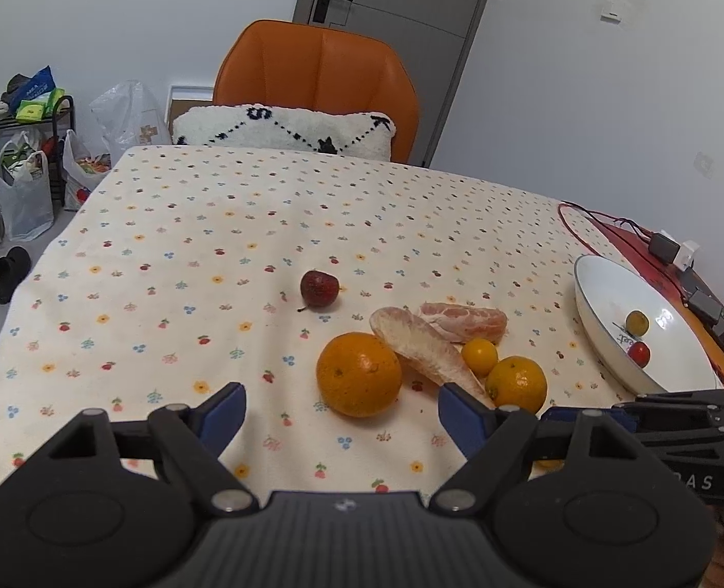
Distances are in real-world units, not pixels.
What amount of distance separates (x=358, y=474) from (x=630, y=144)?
1254mm

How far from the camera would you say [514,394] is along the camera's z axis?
7.81 inches

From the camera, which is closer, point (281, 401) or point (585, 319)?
point (281, 401)

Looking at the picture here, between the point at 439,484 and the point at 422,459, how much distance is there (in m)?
0.016

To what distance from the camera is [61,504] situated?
1.75 inches

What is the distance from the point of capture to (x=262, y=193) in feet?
1.159

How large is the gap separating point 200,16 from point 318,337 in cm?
174.0

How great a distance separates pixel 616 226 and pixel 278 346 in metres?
0.760

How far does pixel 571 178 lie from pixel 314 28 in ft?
3.184

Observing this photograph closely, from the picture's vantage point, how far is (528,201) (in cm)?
56.8

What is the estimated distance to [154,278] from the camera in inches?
8.98

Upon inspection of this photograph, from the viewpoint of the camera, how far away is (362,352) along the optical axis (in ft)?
0.596

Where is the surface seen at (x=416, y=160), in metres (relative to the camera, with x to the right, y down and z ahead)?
(0.316, -0.760, 2.072)

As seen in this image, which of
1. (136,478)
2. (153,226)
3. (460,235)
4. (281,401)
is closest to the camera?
(136,478)

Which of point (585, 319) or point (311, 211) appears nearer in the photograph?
point (585, 319)

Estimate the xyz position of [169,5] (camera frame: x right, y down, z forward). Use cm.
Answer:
(-81.9, -126.9, 114.5)

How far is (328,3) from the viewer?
1357mm

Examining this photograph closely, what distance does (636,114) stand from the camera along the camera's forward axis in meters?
0.864

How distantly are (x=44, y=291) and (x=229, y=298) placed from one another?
13.2cm

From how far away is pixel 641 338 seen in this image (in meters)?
0.335

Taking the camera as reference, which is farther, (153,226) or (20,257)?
(20,257)

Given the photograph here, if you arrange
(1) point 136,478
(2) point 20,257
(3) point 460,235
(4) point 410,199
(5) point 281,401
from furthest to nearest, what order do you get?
(2) point 20,257 > (4) point 410,199 > (3) point 460,235 > (5) point 281,401 > (1) point 136,478

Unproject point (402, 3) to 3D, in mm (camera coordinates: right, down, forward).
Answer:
(213, -1380, 1425)
